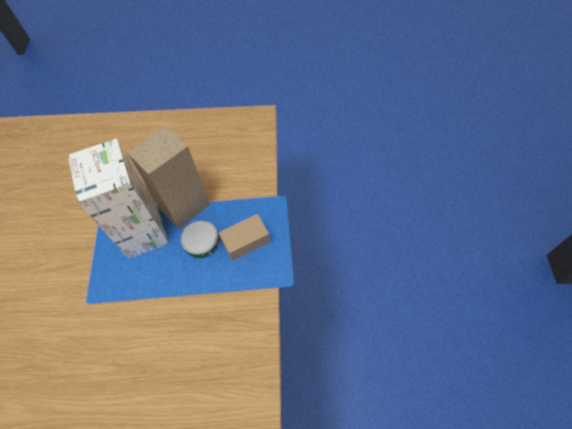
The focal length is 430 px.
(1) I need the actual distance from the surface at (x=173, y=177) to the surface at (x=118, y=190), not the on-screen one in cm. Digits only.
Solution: 13
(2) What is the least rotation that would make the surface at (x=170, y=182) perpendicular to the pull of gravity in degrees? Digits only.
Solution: 90
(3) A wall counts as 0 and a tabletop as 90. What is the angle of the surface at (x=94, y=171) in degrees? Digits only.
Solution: 90
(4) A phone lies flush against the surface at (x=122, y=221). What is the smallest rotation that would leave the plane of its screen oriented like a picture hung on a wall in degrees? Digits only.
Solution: 0
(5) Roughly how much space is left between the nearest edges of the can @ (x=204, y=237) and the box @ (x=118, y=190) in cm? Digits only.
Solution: 4
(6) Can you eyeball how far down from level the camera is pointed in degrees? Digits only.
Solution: 61
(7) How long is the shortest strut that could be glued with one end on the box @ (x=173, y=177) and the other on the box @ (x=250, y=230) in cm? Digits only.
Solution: 10
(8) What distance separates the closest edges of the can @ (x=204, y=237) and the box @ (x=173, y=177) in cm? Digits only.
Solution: 2
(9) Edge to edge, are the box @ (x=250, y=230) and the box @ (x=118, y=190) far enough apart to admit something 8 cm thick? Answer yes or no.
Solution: Yes
